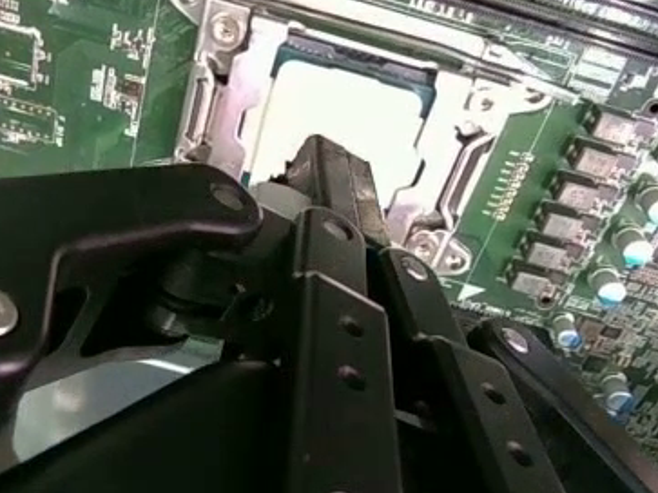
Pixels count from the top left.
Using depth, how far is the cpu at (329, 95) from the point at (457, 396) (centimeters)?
11.1
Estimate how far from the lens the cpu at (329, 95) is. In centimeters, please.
18.8
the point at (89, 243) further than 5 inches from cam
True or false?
false
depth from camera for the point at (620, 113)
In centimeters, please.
19.2
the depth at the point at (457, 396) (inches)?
3.7
